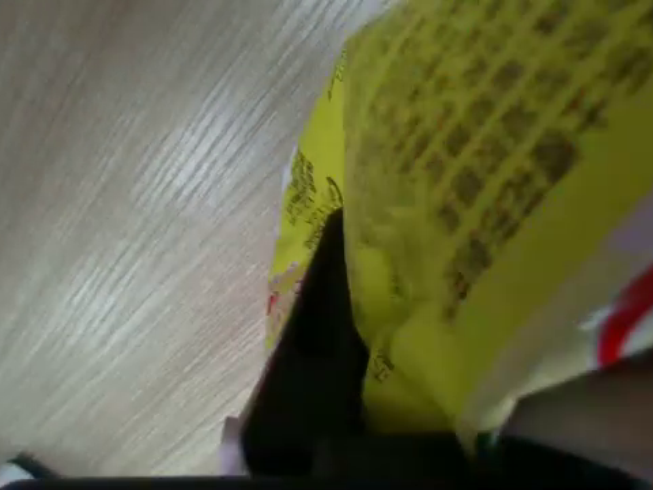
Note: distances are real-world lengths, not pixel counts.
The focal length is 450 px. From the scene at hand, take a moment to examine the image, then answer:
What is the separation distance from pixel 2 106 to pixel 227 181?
11.0cm

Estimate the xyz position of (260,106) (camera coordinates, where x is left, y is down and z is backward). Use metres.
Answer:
(0.025, -0.054, -0.178)

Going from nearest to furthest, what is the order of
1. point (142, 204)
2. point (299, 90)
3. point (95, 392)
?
1. point (299, 90)
2. point (142, 204)
3. point (95, 392)

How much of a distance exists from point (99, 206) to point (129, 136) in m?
0.040

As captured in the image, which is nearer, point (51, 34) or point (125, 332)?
point (51, 34)

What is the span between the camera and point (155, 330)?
0.239m

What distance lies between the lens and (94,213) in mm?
221

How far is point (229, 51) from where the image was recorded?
6.84 inches

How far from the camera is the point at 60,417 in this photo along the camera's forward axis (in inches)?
11.34

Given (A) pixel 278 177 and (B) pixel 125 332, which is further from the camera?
(B) pixel 125 332

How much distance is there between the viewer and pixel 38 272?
0.807 ft

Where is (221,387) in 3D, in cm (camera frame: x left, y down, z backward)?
(5.5, 7.5, -24.2)

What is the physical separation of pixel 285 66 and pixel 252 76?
0.55 inches

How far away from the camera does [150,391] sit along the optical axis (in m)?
0.258

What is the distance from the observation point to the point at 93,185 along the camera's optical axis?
21.5 cm

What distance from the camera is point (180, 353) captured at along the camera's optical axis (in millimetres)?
240

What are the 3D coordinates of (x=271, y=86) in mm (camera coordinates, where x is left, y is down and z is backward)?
(21, -61, -174)

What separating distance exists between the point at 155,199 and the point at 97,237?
0.042 meters

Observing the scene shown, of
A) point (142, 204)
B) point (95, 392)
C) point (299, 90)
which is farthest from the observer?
point (95, 392)

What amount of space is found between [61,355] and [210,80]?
185mm

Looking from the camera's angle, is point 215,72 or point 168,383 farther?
point 168,383

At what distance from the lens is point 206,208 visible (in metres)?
0.203

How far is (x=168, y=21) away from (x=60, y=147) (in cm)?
8.1
